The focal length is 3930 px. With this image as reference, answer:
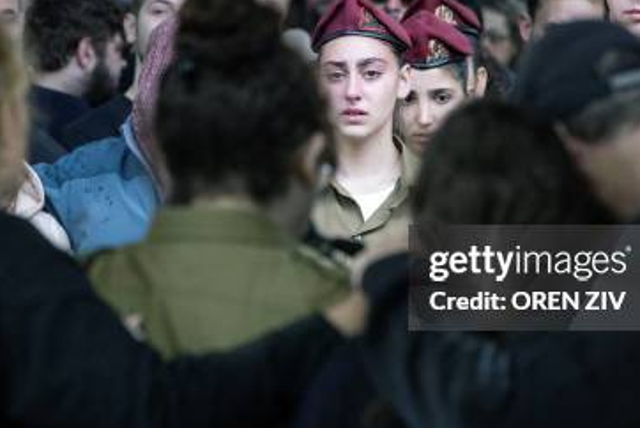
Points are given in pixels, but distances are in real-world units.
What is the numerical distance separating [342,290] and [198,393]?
1.86 feet

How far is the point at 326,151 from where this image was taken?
7487mm

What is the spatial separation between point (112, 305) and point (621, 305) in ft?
3.48

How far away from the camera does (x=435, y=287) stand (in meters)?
6.87

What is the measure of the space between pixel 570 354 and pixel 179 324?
3.29ft

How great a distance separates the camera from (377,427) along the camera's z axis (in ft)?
22.0

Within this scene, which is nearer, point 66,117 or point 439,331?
point 439,331

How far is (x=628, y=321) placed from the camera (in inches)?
261

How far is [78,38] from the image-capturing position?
16.9 m

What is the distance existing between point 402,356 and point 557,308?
627 mm

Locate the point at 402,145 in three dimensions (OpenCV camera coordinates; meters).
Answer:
(0.28, -0.23, 13.34)

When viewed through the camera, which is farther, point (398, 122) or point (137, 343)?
point (398, 122)

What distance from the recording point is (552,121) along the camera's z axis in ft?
22.7

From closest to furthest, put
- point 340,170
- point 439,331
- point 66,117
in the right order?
point 439,331
point 340,170
point 66,117

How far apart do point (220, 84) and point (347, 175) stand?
18.3 ft

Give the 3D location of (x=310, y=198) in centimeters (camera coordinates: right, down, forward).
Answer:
(-2, -3, 744)

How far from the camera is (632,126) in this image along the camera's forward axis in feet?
22.5

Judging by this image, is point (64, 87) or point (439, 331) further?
point (64, 87)

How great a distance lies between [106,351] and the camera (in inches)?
270

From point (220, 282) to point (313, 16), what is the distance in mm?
15853

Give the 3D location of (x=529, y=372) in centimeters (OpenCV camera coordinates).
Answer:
(34, 26, 647)

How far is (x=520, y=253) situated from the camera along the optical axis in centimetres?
698

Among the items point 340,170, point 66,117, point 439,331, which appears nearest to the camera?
point 439,331
